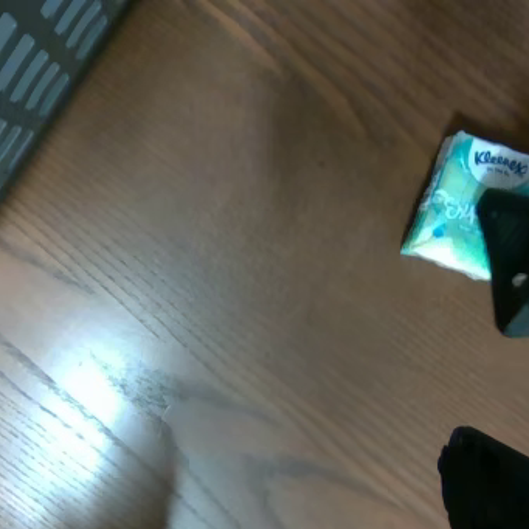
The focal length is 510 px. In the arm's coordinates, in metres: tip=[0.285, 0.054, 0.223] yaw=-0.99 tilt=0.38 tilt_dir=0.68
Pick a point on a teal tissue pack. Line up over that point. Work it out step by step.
Teal tissue pack: at (477, 165)
Going straight down, the gripper lands at: (205, 303)
Error right in the image ≈ 0.152 m
Error up in the image ≈ 0.086 m
Image right, in the arm's axes = (cos(yaw), sin(yaw)) = (cos(-0.99), sin(-0.99)) = (0.549, -0.836)
Image up, in the arm's axes = (-sin(yaw), cos(yaw)) = (0.836, 0.549)
Move = error right × image right + error up × image up = 0.152 × (0.549, -0.836) + 0.086 × (0.836, 0.549) = (0.155, -0.080) m
Target = tip + move = (0.285, 0.054) + (0.155, -0.080) = (0.440, -0.026) m
Distance to move = √(0.155² + (-0.080)²) = 0.174 m
Lined up before moving (within 0.02 m)? 0.174 ≥ 0.02, so no
